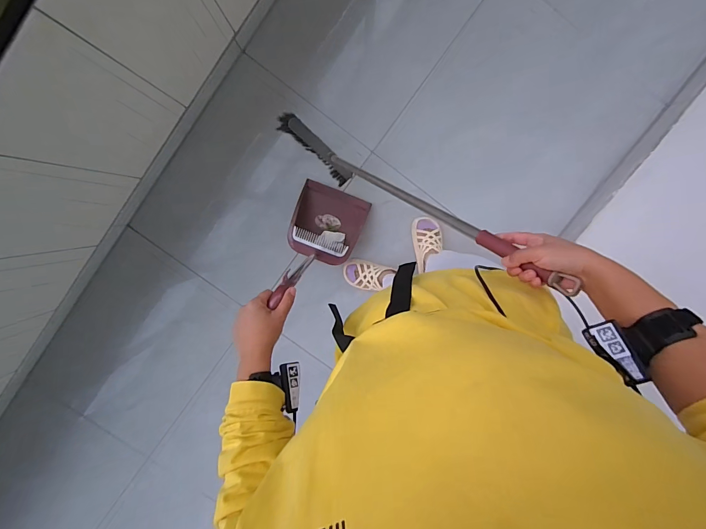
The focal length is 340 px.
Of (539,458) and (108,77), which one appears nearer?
(539,458)

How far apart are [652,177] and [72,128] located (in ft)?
5.84

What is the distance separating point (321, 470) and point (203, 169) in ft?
5.10

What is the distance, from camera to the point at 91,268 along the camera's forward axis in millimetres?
1402

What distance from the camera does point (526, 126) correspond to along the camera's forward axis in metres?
1.61

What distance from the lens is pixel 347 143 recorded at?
4.658ft

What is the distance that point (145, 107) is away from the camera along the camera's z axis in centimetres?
103.7

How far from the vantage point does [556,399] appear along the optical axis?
23.2 cm

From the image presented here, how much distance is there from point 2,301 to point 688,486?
65.57 inches

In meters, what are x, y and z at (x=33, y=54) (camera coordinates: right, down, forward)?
(-0.634, -0.417, 0.660)

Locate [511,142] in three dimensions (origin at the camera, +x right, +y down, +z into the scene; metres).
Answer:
(0.755, -0.585, 1.646)

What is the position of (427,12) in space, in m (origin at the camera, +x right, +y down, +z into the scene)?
(0.423, -1.451, 1.950)

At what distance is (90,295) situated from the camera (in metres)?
1.48

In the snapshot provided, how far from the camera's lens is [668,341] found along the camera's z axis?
370mm

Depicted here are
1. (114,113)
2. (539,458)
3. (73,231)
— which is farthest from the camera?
(73,231)

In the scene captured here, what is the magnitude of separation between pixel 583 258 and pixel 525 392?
11.29 inches

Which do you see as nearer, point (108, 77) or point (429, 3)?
point (108, 77)

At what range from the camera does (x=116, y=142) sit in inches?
40.57

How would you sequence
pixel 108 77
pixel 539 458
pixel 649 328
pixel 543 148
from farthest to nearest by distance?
pixel 543 148
pixel 108 77
pixel 649 328
pixel 539 458

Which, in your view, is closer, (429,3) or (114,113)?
(114,113)

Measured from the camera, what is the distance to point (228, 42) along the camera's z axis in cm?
116.6

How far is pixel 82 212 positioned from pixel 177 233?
16.25 inches

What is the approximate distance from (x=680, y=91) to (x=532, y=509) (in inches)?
74.26
